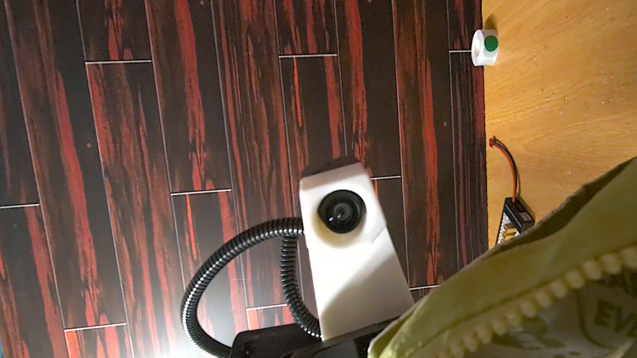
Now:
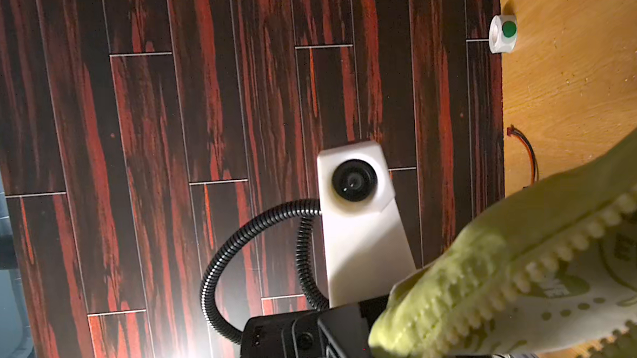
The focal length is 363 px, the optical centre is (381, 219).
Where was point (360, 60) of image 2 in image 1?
[344, 70]
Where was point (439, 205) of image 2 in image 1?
[423, 213]
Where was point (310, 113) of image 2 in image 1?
[294, 123]
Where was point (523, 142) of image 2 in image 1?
[505, 153]
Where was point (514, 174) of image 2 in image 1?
[496, 184]
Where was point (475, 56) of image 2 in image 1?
[458, 67]
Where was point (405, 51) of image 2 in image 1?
[389, 61]
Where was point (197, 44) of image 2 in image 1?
[178, 51]
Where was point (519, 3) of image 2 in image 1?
[500, 18]
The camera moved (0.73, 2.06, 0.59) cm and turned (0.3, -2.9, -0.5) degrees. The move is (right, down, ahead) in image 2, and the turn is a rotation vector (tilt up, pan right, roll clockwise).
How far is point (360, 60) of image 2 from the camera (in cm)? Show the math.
Same point in image 1: (344, 70)
Lens distortion: small, but non-square pixels can throw off triangulation
Estimated depth ≈ 71.1 cm
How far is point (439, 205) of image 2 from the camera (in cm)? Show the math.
Same point in image 1: (423, 213)
Lens distortion: small
With the camera's turn undone = (423, 213) rotated by (-0.3, 2.9, 0.5) degrees = (442, 215)
Disparity in y = 215 − 205 = 10 px
Pixels from centre = 215 − 219 = -4 px
Depth = (focal length × move down − pixels from centre × move ahead) ÷ disparity = (363 × 2.06 − (-4) × 0.59) ÷ 10 = (747.78 − (-2.36)) ÷ 10 = 750.14 ÷ 10 = 75.0 cm
